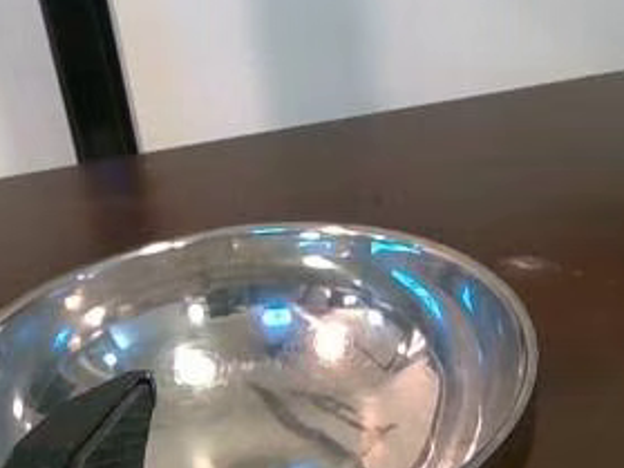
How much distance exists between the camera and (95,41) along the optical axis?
2.038ft

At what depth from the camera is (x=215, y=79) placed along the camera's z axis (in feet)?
2.612

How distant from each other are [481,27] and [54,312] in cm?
61.0

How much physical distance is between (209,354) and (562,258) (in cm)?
18.8

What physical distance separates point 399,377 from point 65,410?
19.1 cm

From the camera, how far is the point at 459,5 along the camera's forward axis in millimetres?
802

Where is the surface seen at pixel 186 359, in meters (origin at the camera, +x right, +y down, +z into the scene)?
(-0.041, 0.041, 0.297)

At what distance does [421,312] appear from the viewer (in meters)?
0.277

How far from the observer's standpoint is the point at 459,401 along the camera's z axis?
25.6cm

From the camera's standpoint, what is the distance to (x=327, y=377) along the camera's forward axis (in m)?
0.287

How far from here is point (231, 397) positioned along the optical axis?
29.0 cm

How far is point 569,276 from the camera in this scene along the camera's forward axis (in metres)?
0.393

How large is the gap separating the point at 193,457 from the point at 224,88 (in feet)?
1.835

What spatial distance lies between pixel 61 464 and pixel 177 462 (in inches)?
7.81

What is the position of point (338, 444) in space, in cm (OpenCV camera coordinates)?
(0.8, 6.4, 27.3)

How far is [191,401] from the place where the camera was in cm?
29.0

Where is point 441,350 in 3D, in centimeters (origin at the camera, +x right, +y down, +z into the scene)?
(3.9, 3.5, 26.8)

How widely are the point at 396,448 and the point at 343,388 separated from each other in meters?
0.029
